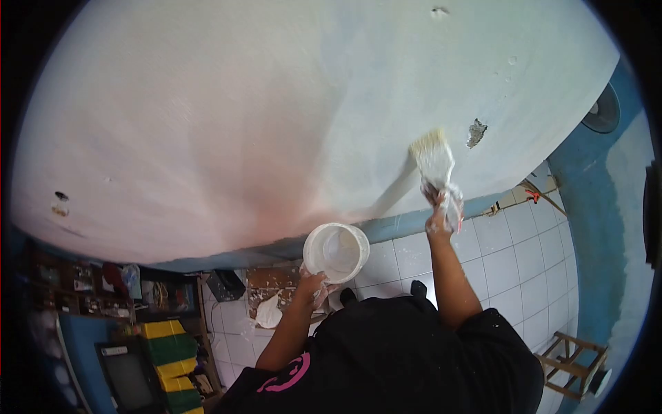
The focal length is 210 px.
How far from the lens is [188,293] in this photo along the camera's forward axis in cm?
140.5

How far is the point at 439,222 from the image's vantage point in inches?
13.36

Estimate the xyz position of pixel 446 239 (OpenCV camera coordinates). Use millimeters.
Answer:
(213, 47, 367)

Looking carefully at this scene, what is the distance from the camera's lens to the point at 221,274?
1.373 m

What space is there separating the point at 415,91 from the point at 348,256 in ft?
1.666

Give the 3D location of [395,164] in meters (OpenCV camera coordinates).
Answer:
(0.124, -0.106, 0.426)

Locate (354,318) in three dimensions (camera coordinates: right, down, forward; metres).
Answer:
(0.114, 0.653, 1.225)

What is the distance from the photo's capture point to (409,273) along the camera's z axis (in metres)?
1.250

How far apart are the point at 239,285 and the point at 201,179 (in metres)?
1.360

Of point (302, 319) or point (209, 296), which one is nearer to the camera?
point (302, 319)

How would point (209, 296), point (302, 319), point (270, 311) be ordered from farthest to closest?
1. point (209, 296)
2. point (270, 311)
3. point (302, 319)

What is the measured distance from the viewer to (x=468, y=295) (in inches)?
13.18

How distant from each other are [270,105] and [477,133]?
39.6 centimetres

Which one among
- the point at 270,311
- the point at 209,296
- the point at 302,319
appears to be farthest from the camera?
the point at 209,296

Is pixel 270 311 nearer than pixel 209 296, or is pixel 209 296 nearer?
pixel 270 311

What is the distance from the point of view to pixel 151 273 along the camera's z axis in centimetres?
112.4

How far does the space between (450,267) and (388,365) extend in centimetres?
139.9

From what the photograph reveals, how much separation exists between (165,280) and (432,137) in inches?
74.01

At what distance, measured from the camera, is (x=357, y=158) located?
0.387m

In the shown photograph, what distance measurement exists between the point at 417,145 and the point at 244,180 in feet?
1.090

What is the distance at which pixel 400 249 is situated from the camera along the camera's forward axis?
4.342 feet

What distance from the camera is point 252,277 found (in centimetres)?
95.1
